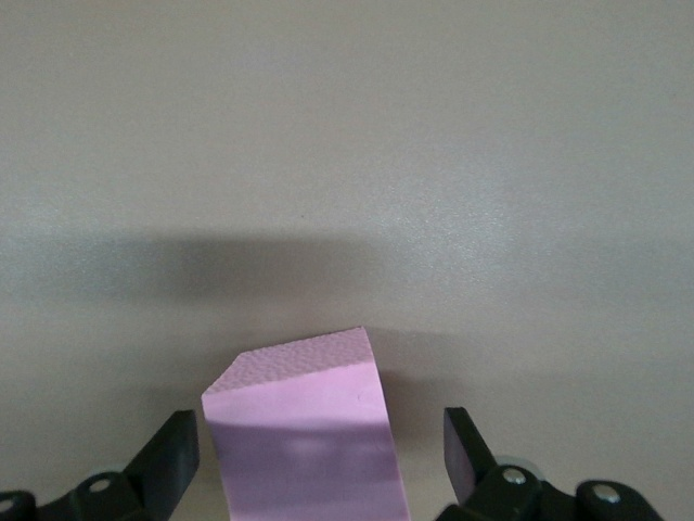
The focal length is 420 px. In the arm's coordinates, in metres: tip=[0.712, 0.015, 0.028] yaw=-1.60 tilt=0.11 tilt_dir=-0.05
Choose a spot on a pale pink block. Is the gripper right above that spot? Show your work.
Pale pink block: at (297, 415)
Where the gripper would land: (322, 415)
Error right in the picture ≈ -0.006 m
Error up in the picture ≈ 0.011 m
Picture right, in the arm's axes = (cos(yaw), sin(yaw)) = (cos(-1.60), sin(-1.60)) = (-0.029, -1.000)
Picture up, in the arm's axes = (-sin(yaw), cos(yaw)) = (1.000, -0.029)
Move = error right × picture right + error up × picture up = -0.006 × (-0.029, -1.000) + 0.011 × (1.000, -0.029) = (0.011, 0.006) m
New position = tip + move = (0.712, 0.015) + (0.011, 0.006) = (0.723, 0.021) m
Length of the move = √(0.011² + 0.006²) = 0.013 m
Lined up (within 0.02 m)? 0.013 < 0.02, so yes
